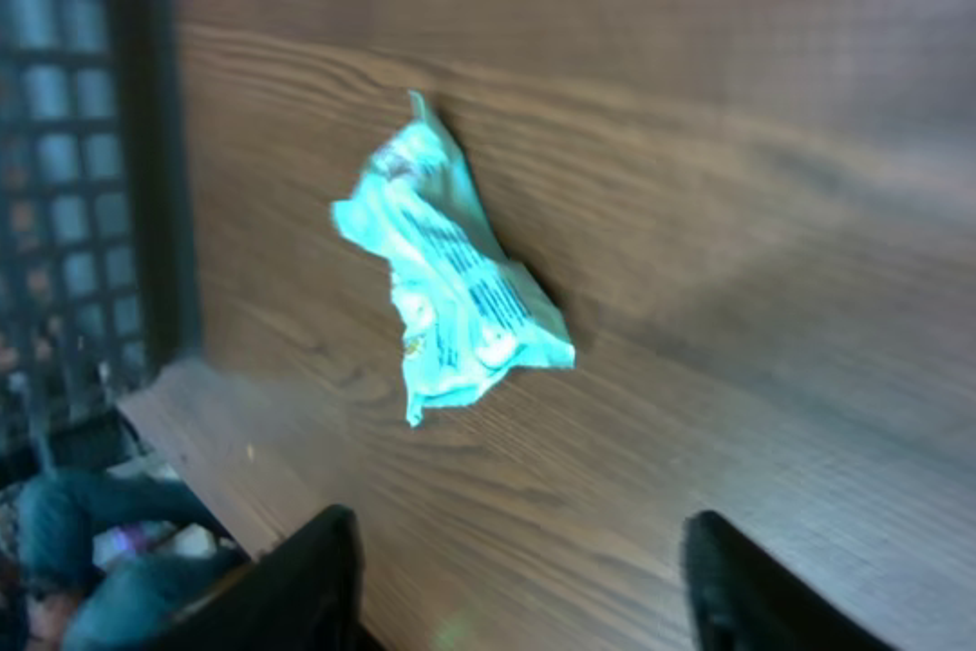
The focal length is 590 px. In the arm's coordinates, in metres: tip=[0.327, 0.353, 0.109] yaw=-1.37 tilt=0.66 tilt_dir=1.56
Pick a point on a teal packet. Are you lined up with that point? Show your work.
Teal packet: at (478, 310)
Going straight down, the gripper lands at: (761, 349)
Gap right in the picture ≈ -0.088 m
Gap up in the picture ≈ 0.005 m
Picture right, in the arm's axes = (cos(yaw), sin(yaw)) = (cos(-1.37), sin(-1.37)) = (0.199, -0.980)
Picture up, in the arm's axes = (-sin(yaw), cos(yaw)) = (0.980, 0.199)
Move = gap right × picture right + gap up × picture up = -0.088 × (0.199, -0.980) + 0.005 × (0.980, 0.199) = (-0.013, 0.087) m
Target = tip + move = (0.327, 0.353) + (-0.013, 0.087) = (0.314, 0.440) m
Length of the move = √((-0.013)² + 0.087²) = 0.088 m
Lined up (within 0.02 m)? 0.088 ≥ 0.02, so no
